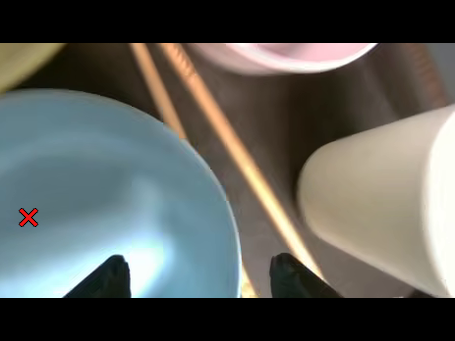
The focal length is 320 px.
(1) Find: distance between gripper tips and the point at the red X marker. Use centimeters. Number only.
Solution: 7.9
